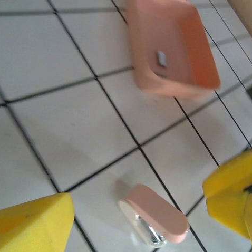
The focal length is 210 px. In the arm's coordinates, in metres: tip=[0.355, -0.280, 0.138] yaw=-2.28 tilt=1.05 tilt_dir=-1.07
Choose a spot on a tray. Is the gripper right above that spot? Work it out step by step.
Tray: at (146, 74)
Where the gripper would land: (84, 220)
Error right in the image ≈ 0.039 m
Error up in the image ≈ 0.164 m
Image right, in the arm's axes = (cos(yaw), sin(yaw)) = (cos(-2.28), sin(-2.28)) = (-0.651, -0.759)
Image up, in the arm's axes = (-sin(yaw), cos(yaw)) = (0.759, -0.651)
Move = error right × image right + error up × image up = 0.039 × (-0.651, -0.759) + 0.164 × (0.759, -0.651) = (0.099, -0.136) m
New position = tip + move = (0.355, -0.280) + (0.099, -0.136) = (0.454, -0.416) m
Length of the move = √(0.099² + (-0.136)²) = 0.168 m
Lined up (within 0.02 m)? 0.168 ≥ 0.02, so no
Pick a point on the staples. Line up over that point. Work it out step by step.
Staples: at (161, 58)
Where the gripper would land: (84, 220)
Error right in the image ≈ 0.076 m
Error up in the image ≈ 0.231 m
Image right, in the arm's axes = (cos(yaw), sin(yaw)) = (cos(-2.28), sin(-2.28)) = (-0.651, -0.759)
Image up, in the arm's axes = (-sin(yaw), cos(yaw)) = (0.759, -0.651)
Move = error right × image right + error up × image up = 0.076 × (-0.651, -0.759) + 0.231 × (0.759, -0.651) = (0.126, -0.208) m
New position = tip + move = (0.355, -0.280) + (0.126, -0.208) = (0.481, -0.488) m
Length of the move = √(0.126² + (-0.208)²) = 0.243 m
Lined up already (within 0.02 m)? 0.243 ≥ 0.02, so no
